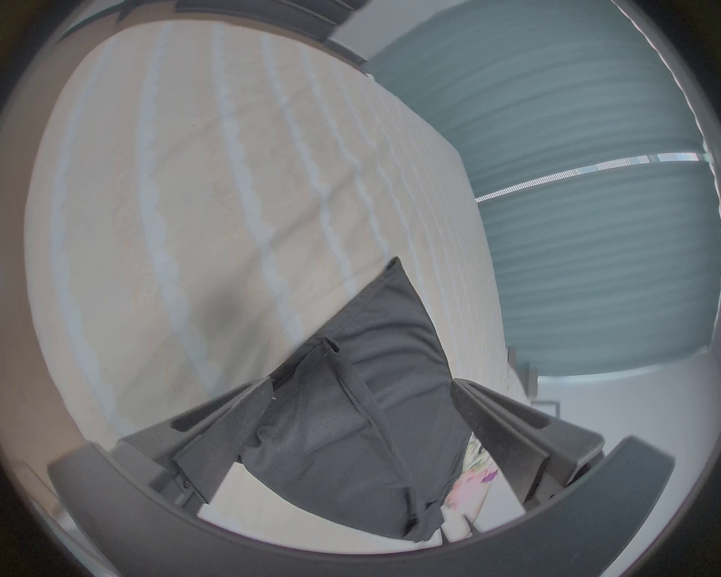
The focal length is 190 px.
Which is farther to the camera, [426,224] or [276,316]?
[426,224]

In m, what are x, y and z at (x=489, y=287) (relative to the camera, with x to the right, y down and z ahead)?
(0.640, -0.005, 0.852)

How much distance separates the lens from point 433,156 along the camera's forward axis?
54.2cm

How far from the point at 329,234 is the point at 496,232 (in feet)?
4.934

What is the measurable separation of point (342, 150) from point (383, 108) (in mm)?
280

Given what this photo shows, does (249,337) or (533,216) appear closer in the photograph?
(249,337)

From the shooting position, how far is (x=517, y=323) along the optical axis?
1368mm

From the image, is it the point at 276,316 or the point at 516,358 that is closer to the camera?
the point at 276,316

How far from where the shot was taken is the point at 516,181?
3.280 ft

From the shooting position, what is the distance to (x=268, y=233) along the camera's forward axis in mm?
153

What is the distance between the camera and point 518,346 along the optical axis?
1.432m

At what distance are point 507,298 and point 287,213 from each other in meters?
1.752

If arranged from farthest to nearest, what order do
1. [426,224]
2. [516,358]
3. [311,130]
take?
[516,358]
[426,224]
[311,130]

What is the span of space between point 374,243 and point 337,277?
79 millimetres

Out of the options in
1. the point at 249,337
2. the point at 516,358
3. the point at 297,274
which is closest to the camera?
the point at 249,337

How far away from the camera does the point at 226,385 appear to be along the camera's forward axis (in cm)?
11.4

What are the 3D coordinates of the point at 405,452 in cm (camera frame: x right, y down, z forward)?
(7.0, 24.7, 23.6)

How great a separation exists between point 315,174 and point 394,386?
0.902 feet

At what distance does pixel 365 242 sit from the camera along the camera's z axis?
23.8 centimetres

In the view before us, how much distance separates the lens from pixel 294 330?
16.2 cm

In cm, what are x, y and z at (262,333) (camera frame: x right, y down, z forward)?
(-7.5, 3.5, 14.1)

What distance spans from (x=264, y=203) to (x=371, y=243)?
0.450ft

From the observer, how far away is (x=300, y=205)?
0.178 m
